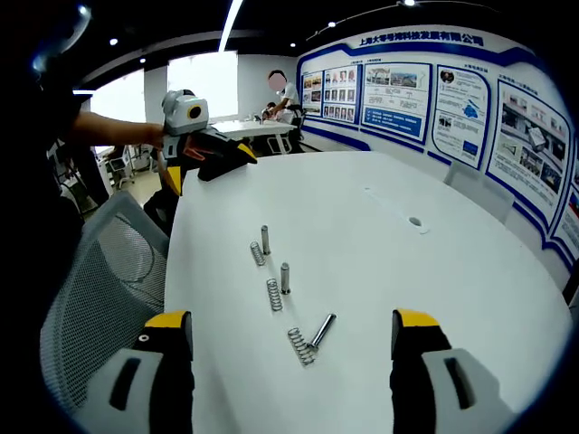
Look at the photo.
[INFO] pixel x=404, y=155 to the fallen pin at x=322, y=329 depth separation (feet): 6.0
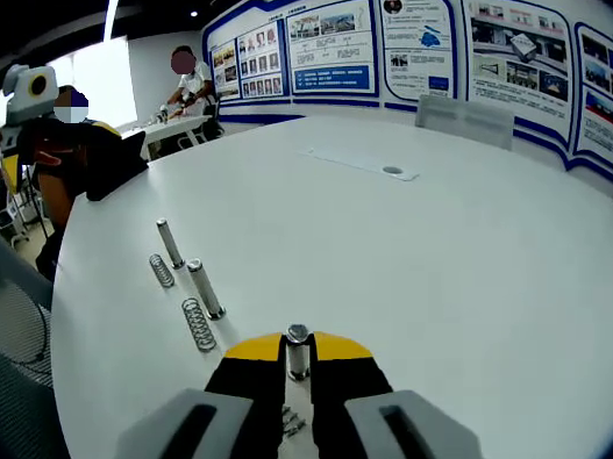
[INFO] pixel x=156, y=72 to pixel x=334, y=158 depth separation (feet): 8.5
